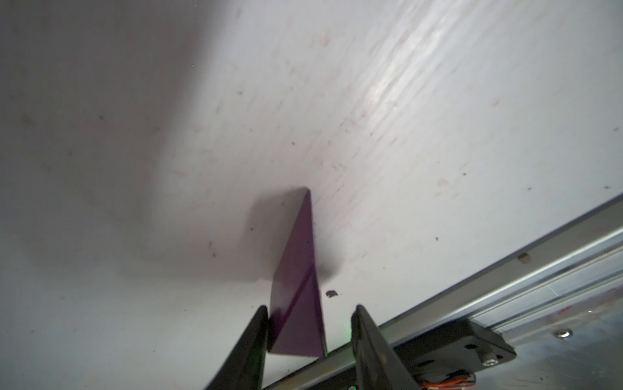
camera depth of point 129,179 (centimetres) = 7.2
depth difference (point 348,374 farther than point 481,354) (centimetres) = 4.2
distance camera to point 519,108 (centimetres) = 6.4
